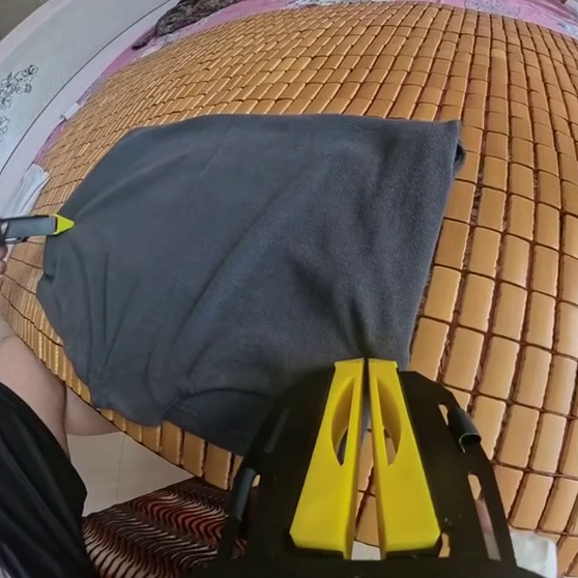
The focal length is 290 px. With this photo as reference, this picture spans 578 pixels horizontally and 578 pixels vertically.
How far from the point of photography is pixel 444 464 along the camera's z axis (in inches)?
2.23

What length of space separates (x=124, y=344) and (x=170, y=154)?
0.228 m

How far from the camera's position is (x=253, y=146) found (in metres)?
0.283

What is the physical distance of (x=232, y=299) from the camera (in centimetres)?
21.0

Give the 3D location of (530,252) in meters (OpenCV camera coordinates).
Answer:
(0.163, -0.036, 0.157)

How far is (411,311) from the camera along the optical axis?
0.523 feet

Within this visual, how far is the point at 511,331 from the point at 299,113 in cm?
29.6

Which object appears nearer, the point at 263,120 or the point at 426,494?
the point at 426,494

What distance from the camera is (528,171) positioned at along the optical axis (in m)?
0.177

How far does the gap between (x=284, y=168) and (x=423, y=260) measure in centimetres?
14.8

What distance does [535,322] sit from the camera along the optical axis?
0.137 m

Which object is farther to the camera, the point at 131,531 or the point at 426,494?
the point at 131,531

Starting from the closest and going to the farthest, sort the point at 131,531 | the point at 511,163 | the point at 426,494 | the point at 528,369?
the point at 426,494, the point at 528,369, the point at 511,163, the point at 131,531

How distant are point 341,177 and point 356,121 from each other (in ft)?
0.263

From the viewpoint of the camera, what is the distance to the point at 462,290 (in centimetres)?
16.5

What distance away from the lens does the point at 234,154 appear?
0.940 ft

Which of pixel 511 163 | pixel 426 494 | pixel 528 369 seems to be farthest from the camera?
pixel 511 163

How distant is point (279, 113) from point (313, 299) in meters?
0.242

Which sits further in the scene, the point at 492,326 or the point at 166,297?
the point at 166,297

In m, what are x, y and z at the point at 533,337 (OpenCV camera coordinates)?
(0.149, 0.022, 0.134)

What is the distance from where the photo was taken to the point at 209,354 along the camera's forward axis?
0.200 metres

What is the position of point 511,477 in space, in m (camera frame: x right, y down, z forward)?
(0.125, 0.105, 0.107)

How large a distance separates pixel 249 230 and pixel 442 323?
158 millimetres
